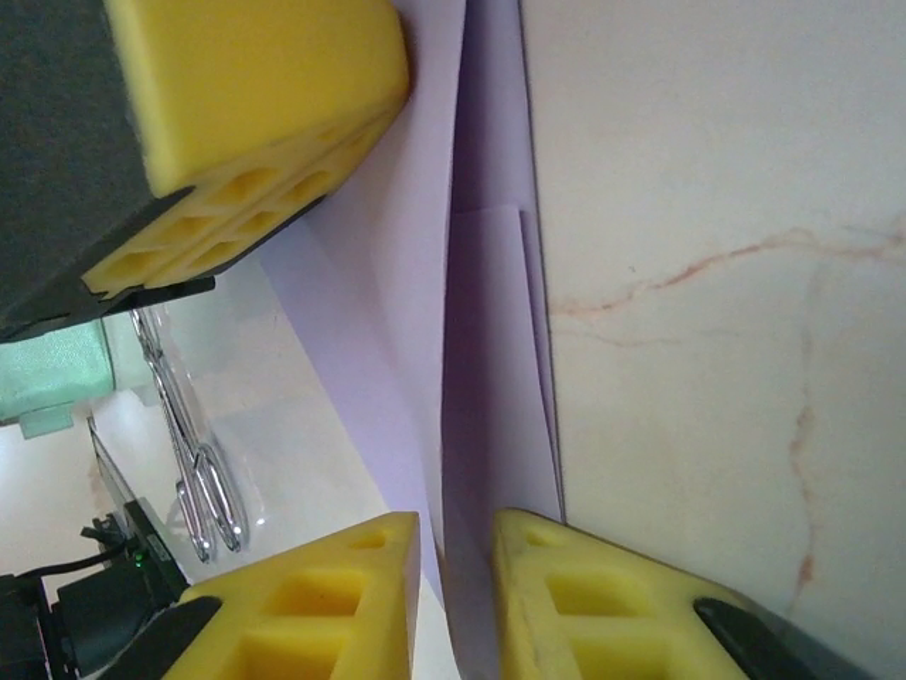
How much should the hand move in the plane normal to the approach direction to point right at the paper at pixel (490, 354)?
0.005 m to the right / 0.031 m up

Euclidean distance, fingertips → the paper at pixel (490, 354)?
0.032 m

